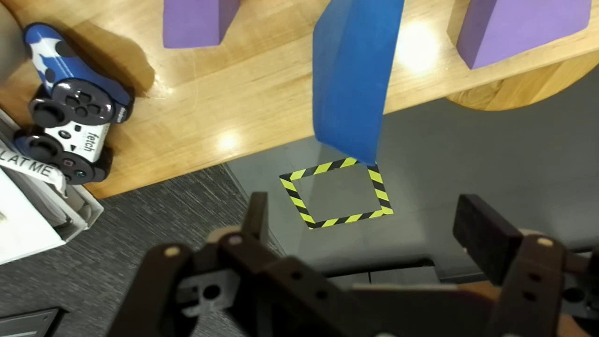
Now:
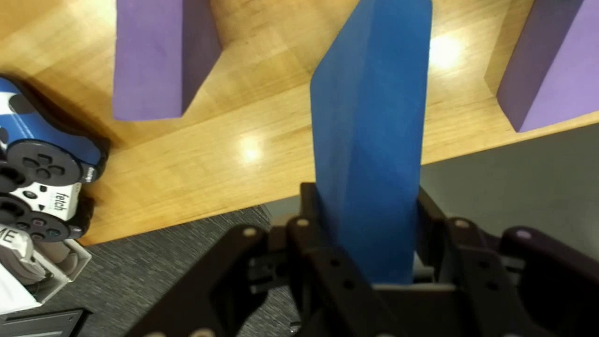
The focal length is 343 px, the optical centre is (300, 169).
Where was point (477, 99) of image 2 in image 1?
[441, 50]
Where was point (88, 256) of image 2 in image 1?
[100, 208]
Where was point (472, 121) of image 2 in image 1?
[439, 69]
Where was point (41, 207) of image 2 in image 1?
[72, 147]
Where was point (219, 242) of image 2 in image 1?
on the gripper
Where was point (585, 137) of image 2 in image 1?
[544, 125]
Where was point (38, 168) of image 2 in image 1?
[78, 106]
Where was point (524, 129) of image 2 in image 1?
[476, 65]
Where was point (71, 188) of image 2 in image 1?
[101, 128]
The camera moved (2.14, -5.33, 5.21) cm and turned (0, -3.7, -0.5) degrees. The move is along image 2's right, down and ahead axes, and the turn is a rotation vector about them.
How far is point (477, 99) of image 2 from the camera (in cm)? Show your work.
Same point in image 1: (441, 50)
Lens distortion: small
With the camera's turn undone = (441, 50) rotated by (0, 3.7, 0.5) degrees = (469, 48)
Disparity in y = 48 − 99 = -51 px
Pixels from centre = 48 − 169 = -121 px
Depth = (focal length × move down − pixels from centre × move ahead) / disparity = (343 × (-5.33) − (-121) × 5.21) / (-51) = (-1828.19 − (-630.41)) / (-51) = -1197.78 / (-51) = 23.5 cm
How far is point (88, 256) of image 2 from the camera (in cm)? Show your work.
Same point in image 1: (100, 208)
Lens distortion: small
With the camera's turn undone = (100, 208) rotated by (0, 3.7, 0.5) degrees = (128, 205)
Disparity in y = 205 − 256 = -51 px
Pixels from centre = 205 − 169 = 36 px
Depth = (focal length × move down − pixels from centre × move ahead) / disparity = (343 × (-5.33) − 36 × 5.21) / (-51) = (-1828.19 − 187.56) / (-51) = -2015.75 / (-51) = 39.5 cm
